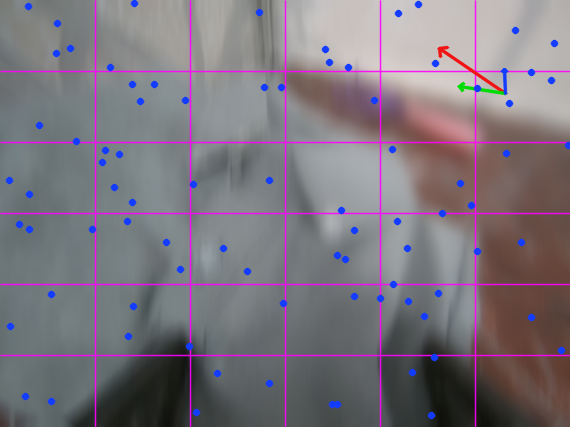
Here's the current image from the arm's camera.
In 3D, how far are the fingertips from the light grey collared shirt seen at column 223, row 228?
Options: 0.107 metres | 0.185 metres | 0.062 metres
0.062 metres

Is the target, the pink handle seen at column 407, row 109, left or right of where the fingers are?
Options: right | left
right

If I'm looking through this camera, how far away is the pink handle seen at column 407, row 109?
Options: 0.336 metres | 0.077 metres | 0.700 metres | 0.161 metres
0.336 metres

